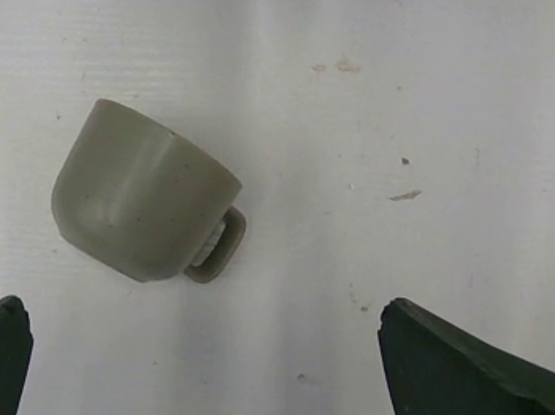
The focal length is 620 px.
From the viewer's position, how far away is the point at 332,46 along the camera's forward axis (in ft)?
0.986

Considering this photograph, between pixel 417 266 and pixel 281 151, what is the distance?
0.084 meters

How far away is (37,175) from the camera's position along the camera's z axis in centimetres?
26.6

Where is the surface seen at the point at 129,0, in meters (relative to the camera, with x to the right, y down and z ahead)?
(-0.069, -0.095, 0.283)

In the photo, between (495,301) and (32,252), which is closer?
(32,252)

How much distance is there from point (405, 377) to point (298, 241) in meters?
0.155

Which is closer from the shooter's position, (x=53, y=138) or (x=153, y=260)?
(x=153, y=260)

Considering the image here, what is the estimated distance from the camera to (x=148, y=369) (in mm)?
266

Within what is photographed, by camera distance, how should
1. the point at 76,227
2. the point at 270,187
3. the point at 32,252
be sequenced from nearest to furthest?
the point at 76,227 → the point at 32,252 → the point at 270,187

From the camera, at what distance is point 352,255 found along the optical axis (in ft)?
0.954

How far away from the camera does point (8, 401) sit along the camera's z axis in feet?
0.412

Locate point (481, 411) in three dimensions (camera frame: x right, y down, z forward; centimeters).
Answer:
(3.2, 3.2, 9.8)

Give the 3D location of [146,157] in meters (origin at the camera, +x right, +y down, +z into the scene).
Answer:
(-0.046, -0.017, 0.214)

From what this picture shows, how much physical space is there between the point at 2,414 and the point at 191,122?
18.2 cm

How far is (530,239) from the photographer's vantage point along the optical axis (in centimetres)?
30.9

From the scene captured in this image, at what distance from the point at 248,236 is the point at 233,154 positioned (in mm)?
38

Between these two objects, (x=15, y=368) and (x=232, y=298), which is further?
(x=232, y=298)

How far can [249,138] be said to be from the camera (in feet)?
0.943

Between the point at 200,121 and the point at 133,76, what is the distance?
3.6 cm

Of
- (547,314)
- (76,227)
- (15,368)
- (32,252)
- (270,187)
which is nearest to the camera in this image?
(15,368)

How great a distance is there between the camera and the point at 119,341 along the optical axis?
26.5cm

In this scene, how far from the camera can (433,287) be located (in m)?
0.297

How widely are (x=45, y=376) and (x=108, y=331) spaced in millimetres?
33
